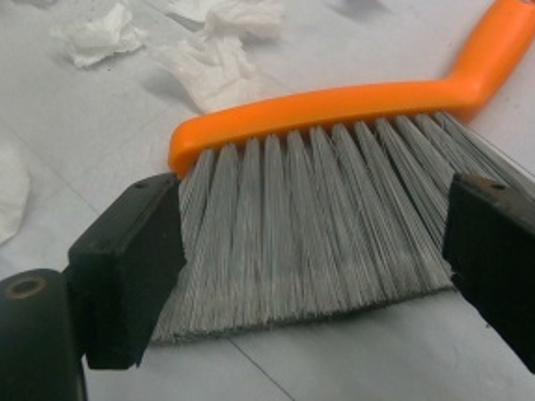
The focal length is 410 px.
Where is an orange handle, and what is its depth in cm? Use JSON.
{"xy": [457, 94], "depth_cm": 15.4}
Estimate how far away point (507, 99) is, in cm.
17.6
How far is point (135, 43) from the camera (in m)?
0.190
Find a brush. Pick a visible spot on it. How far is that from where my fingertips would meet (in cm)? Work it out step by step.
Where the fingertips would meet: at (309, 200), depth ≈ 11.2 cm
Brush: at (314, 172), depth ≈ 13.9 cm
Forward = object depth - fingertip depth = 13.9 - 11.2 = 2.7 cm
Right of the fingertips ≈ 0.4 cm
Down from the fingertips ≈ -0.8 cm
Distance = sqrt(forward^2 + right^2 + down^2) = sqrt(2.7^2 + 0.4^2 + (-0.8)^2) = 2.8 cm
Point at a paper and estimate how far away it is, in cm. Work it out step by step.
Position in the image: (92, 41)
Edge pixels: (67, 53), (131, 19)
Apparent size = sqrt((131 - 67)^2 + (53 - 19)^2) = 72 px
Real size ≈ 3.4 cm
Depth = focal length * real size / apparent size = 410 * 3.4 / 72 = 19.4 cm
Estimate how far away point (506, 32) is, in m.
0.176
